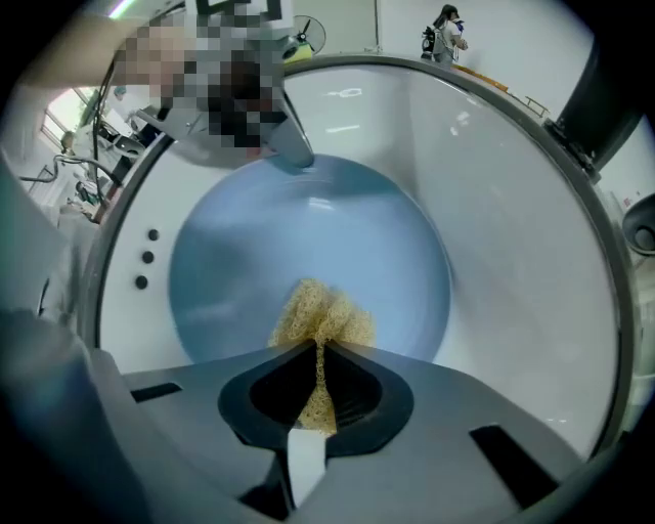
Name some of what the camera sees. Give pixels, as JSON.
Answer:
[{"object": "yellow sponge", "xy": [318, 313]}, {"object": "blue plate", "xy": [308, 230]}]

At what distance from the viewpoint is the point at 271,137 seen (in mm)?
127
